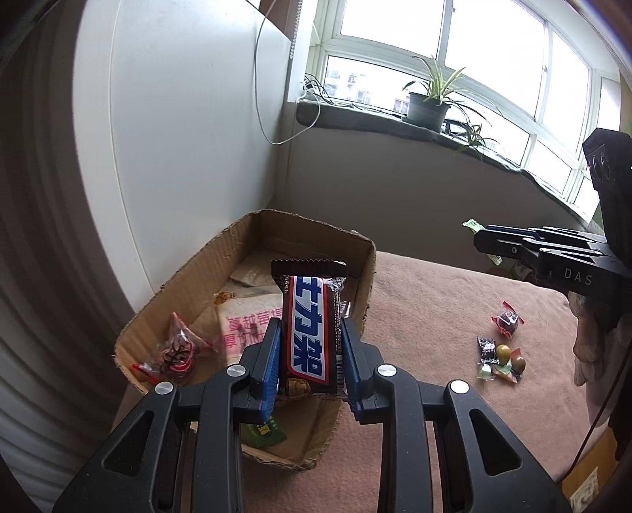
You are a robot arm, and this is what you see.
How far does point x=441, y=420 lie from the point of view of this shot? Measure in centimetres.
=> 6.1
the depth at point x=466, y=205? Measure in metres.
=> 0.718
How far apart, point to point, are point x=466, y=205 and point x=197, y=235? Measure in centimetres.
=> 83.4
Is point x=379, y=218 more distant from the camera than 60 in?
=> no
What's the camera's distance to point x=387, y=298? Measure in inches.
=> 12.1
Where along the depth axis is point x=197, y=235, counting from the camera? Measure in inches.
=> 12.4
